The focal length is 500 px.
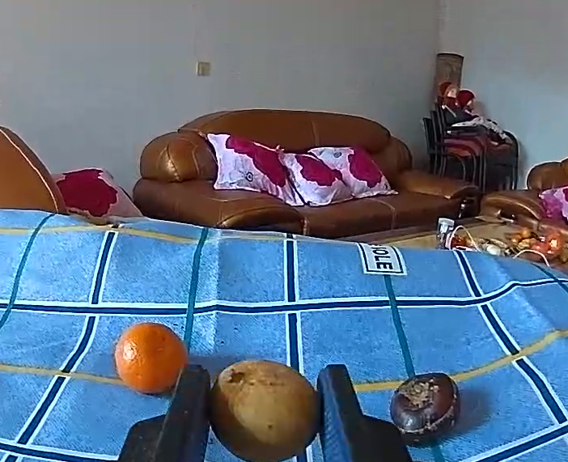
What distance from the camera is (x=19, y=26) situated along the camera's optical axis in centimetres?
215.5

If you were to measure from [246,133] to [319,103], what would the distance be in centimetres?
87.1

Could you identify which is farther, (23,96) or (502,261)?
(23,96)

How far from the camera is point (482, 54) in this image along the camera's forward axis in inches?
158.65

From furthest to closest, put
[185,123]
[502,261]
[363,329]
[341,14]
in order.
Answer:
1. [341,14]
2. [185,123]
3. [502,261]
4. [363,329]

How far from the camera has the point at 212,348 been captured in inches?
13.45

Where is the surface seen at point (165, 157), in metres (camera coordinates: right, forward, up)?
(-0.631, 2.592, 0.397)

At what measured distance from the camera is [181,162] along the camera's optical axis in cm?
255.4

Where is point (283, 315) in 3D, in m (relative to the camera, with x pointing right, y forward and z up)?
(0.000, 0.365, -0.062)

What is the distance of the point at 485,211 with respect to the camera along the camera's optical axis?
10.436 feet

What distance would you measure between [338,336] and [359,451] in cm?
27.0

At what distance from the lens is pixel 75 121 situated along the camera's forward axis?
2.491 m

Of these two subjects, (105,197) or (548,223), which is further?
(548,223)

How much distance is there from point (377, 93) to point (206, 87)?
1564 mm

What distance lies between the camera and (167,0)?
104.25 inches

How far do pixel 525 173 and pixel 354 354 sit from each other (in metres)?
4.074

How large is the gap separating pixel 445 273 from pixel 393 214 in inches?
96.42

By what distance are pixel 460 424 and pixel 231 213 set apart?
196.5cm

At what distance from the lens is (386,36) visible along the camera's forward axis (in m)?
3.828

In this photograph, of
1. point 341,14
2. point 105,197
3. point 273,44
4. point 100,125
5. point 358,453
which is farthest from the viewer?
point 341,14

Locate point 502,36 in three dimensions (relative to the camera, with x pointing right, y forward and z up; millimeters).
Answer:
(1942, 3853, 1728)

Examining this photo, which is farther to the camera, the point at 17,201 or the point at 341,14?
the point at 341,14

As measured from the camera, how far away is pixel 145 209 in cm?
246.6
